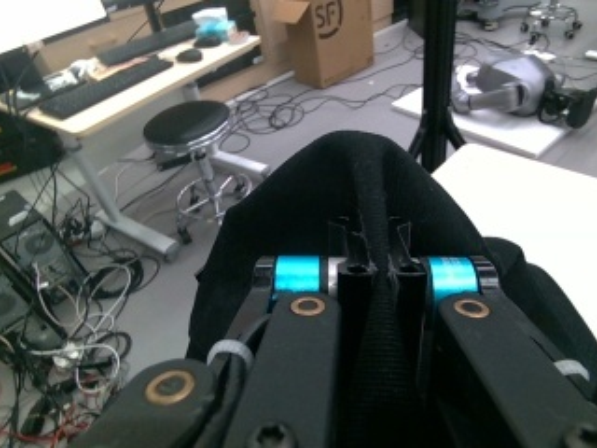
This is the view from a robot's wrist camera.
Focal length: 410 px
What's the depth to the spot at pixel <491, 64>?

About 77.8 in.

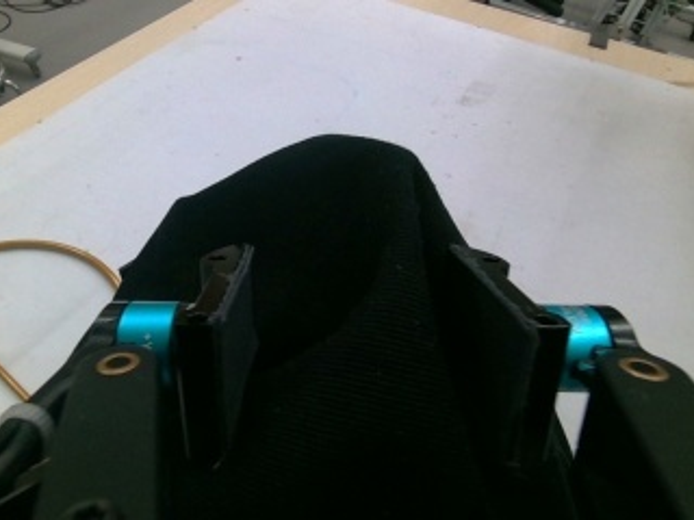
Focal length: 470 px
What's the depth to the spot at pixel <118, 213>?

About 12.3 in.

